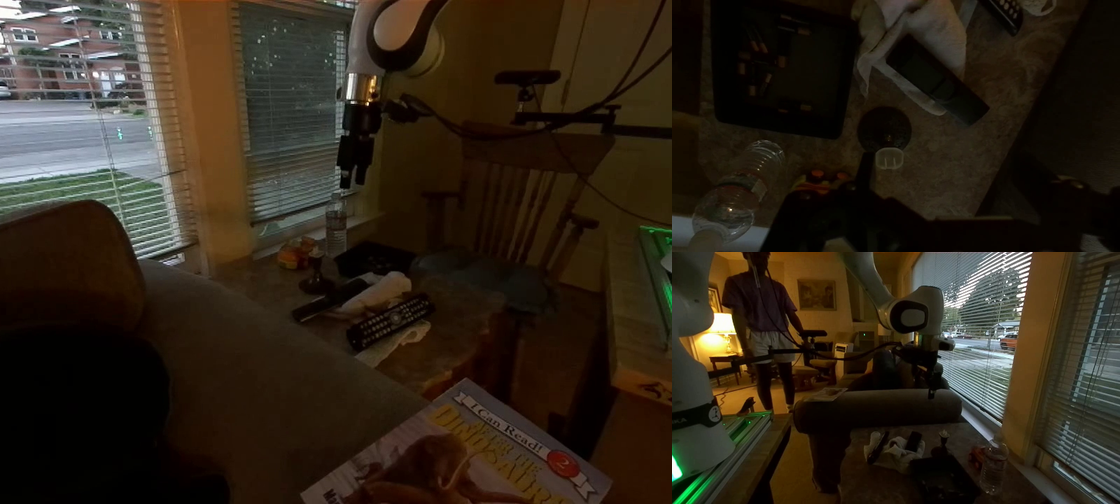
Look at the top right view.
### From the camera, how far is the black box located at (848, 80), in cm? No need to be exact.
About 36 cm

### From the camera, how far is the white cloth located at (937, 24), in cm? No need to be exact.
About 32 cm

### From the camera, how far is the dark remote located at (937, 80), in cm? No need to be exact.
About 38 cm

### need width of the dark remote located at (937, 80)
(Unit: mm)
About 50 mm

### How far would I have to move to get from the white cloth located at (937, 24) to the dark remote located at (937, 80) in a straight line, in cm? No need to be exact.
About 9 cm

